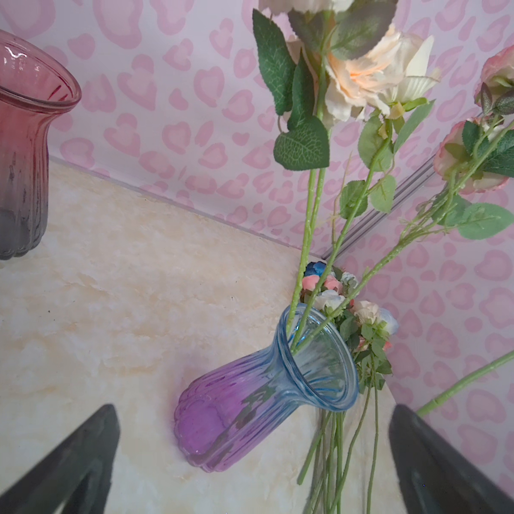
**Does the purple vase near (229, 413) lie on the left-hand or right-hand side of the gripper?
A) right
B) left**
B

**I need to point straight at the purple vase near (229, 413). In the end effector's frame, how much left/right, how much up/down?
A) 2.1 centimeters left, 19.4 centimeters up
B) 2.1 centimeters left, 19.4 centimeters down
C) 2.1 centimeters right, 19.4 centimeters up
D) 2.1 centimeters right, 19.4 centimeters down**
B

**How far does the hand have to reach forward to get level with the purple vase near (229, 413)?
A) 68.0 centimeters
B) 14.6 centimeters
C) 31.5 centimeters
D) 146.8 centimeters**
B

